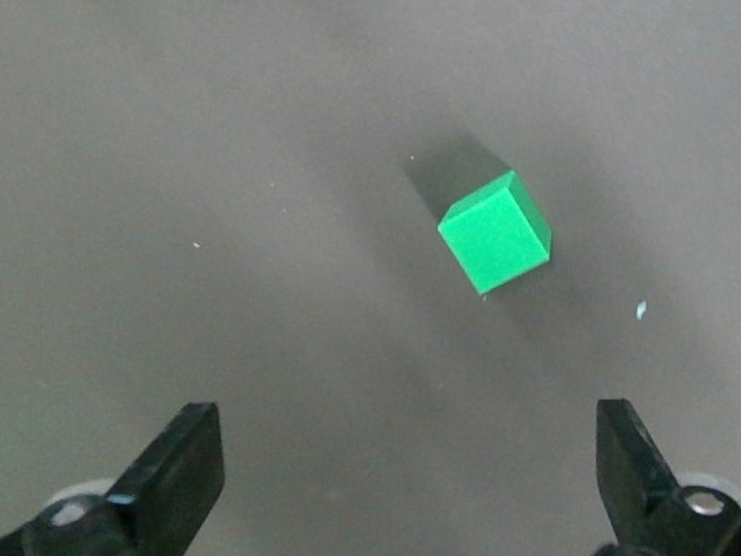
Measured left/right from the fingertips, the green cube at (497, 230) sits 2.9 cm to the right.
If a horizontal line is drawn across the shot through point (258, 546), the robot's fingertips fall above it.
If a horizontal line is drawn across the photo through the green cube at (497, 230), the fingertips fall below it.
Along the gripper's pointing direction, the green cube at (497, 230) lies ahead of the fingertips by 10.6 cm.
